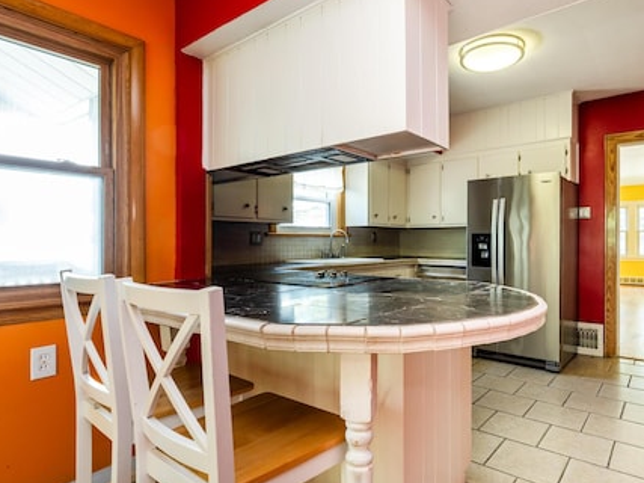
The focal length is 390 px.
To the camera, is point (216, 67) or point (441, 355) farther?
point (216, 67)

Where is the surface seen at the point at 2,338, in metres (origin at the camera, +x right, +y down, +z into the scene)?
(-1.28, 0.39, 1.83)

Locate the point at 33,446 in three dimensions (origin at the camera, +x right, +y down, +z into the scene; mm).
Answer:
(-1197, 866, 1897)

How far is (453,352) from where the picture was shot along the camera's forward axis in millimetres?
1583

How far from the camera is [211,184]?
2.49 m

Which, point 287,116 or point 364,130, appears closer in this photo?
point 364,130

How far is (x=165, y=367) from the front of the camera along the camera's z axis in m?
1.03

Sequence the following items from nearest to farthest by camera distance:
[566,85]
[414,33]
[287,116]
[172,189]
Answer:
[414,33]
[287,116]
[172,189]
[566,85]

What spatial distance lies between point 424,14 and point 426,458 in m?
1.75

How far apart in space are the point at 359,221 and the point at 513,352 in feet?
6.67

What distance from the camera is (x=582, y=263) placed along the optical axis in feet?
11.8

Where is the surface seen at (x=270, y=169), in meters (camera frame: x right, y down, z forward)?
(-0.28, -0.43, 2.37)

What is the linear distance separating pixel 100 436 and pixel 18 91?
5.30 feet

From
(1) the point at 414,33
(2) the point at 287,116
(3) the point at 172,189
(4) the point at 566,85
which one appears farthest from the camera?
(4) the point at 566,85

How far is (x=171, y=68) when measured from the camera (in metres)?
2.28

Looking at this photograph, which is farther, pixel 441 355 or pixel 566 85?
pixel 566 85

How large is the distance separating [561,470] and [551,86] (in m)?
3.10

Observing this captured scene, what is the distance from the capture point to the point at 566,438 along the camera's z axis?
83.3 inches

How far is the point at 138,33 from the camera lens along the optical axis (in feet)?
7.12

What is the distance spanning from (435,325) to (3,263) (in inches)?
73.6

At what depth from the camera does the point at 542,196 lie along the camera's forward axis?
10.5 ft

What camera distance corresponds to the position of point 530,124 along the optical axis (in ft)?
11.9

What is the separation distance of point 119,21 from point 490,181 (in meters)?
3.05
